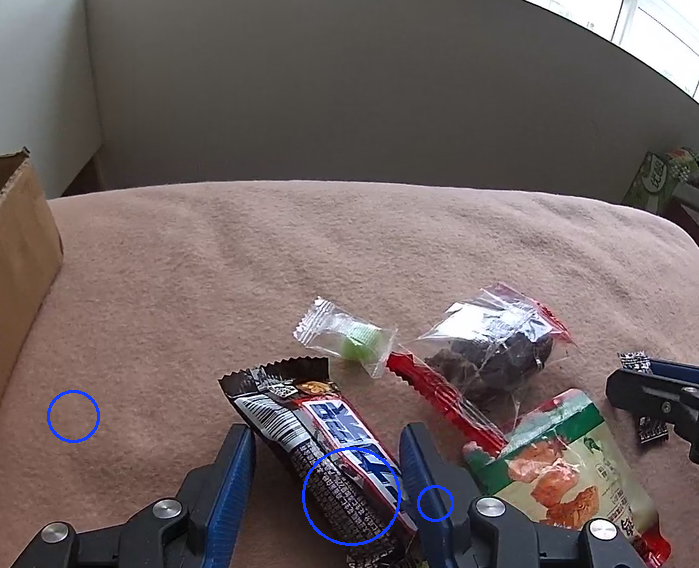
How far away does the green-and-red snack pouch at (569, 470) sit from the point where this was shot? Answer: 12.0 cm
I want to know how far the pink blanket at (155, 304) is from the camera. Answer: 15.9 cm
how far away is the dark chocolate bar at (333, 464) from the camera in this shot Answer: 10.3 cm
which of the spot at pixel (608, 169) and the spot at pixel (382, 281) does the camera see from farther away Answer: The spot at pixel (608, 169)
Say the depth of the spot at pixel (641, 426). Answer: 14.6 cm
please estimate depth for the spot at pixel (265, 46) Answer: 50.6 cm
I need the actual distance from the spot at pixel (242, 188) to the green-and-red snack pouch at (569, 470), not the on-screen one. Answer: 22.5 cm
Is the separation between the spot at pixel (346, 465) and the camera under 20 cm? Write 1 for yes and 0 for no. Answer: 1
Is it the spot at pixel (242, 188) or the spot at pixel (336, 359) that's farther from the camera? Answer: The spot at pixel (242, 188)
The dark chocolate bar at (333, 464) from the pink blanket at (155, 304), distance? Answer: 10.8 cm
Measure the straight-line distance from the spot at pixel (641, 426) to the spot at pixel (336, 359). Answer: 15.7 cm
